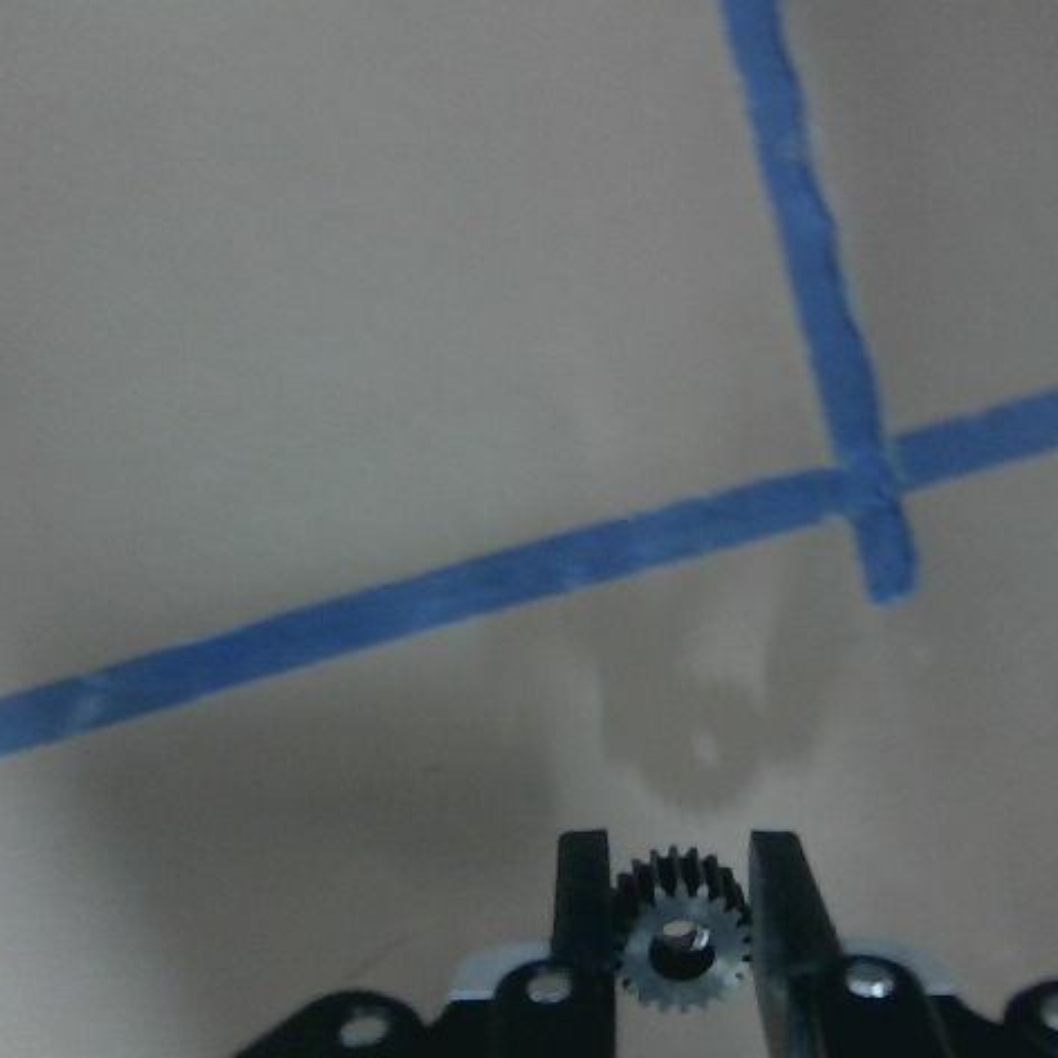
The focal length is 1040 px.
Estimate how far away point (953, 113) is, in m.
0.162
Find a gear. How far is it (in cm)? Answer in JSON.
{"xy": [684, 924], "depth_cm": 16.3}
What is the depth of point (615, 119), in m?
0.161
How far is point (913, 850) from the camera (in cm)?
18.9
